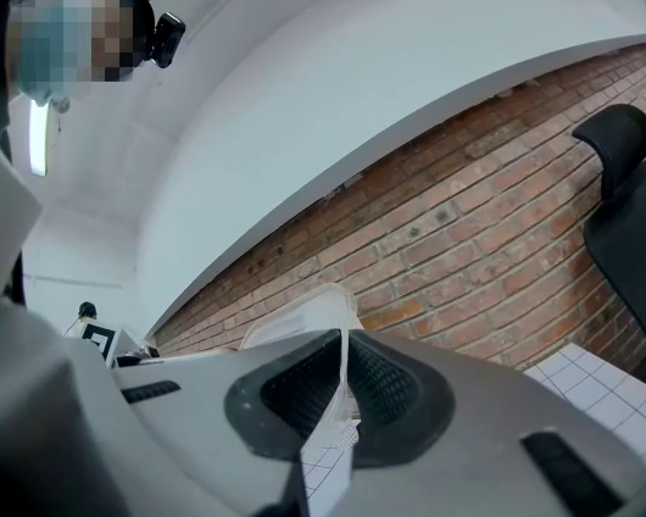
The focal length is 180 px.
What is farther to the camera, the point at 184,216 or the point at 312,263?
the point at 184,216

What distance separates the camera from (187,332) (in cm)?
119.4

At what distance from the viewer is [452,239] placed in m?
0.40

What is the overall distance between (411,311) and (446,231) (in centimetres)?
23.1

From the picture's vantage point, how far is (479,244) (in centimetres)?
36.2

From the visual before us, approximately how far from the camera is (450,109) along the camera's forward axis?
0.33 meters

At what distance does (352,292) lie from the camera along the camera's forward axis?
53.7 cm

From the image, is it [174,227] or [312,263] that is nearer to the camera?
[312,263]

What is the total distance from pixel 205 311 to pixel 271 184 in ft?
2.97

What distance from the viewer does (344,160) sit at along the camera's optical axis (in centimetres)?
43.6

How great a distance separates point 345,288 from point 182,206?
104.9 centimetres

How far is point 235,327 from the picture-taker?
0.84m

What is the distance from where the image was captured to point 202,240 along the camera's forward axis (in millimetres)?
773

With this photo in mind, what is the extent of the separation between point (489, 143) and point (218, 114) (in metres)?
1.30

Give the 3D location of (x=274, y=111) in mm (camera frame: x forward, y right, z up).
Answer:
(601, -207, 578)

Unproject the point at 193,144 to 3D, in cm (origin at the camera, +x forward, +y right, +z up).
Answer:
(95.9, -87.1, 71.7)

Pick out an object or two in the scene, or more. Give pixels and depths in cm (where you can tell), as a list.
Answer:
- brick wall [462, 227]: 38.6 cm
- gridded table [613, 393]
- clear plastic container [295, 317]

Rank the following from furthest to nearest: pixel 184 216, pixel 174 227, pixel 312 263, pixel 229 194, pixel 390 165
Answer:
pixel 174 227
pixel 184 216
pixel 229 194
pixel 312 263
pixel 390 165
